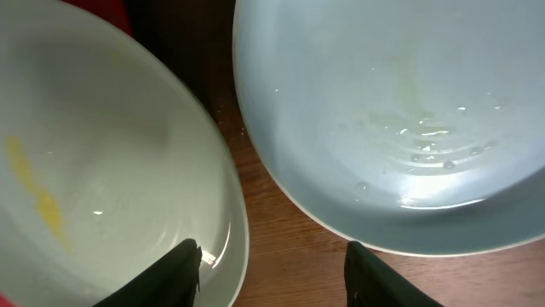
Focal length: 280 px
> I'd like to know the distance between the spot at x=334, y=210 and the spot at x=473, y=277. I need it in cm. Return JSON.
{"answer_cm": 9.5}
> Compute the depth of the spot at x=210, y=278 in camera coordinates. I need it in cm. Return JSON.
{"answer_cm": 17.0}
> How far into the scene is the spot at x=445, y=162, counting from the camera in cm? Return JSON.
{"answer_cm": 13.8}
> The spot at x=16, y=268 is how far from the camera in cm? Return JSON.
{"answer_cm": 18.0}
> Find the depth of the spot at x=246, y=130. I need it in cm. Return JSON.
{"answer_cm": 14.8}
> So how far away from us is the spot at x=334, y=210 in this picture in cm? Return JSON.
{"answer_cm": 14.7}
